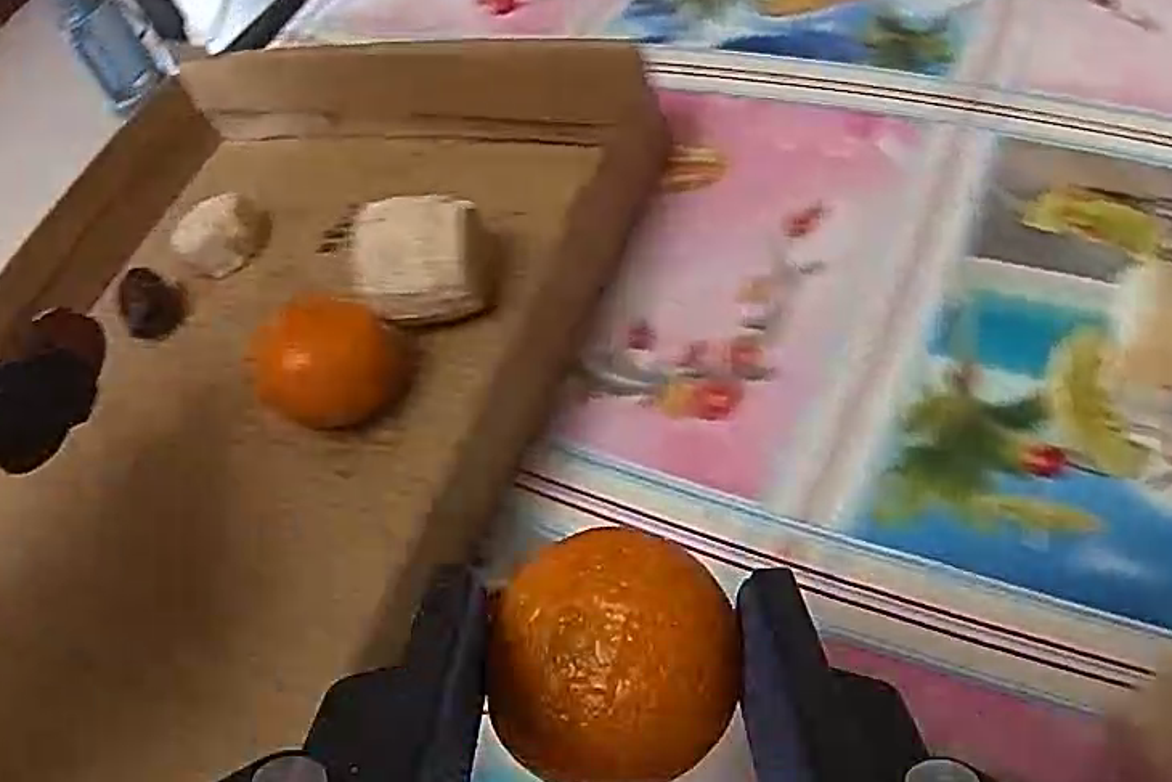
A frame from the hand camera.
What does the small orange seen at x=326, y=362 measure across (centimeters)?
4.1cm
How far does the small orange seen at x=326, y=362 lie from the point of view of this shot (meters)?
0.234m
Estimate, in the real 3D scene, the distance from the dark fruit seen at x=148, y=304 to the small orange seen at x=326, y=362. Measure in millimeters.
97mm
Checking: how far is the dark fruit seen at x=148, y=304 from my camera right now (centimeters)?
29.0cm
